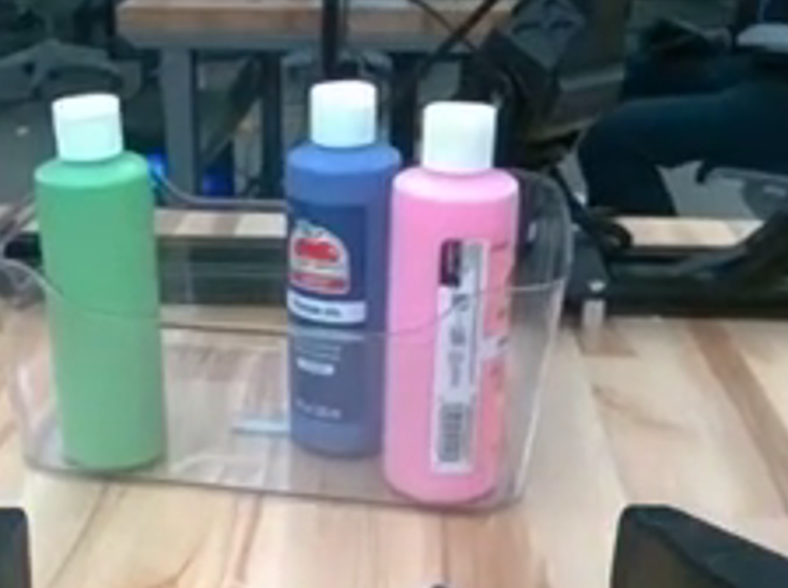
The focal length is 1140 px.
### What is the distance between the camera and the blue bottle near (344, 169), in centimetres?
44.3 cm

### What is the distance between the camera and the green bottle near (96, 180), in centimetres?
45.9 cm

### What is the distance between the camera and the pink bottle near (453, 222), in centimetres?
41.6 cm

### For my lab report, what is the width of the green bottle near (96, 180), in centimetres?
4.5 cm

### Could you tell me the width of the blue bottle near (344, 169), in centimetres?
3.8 cm

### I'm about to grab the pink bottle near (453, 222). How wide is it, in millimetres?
46 mm

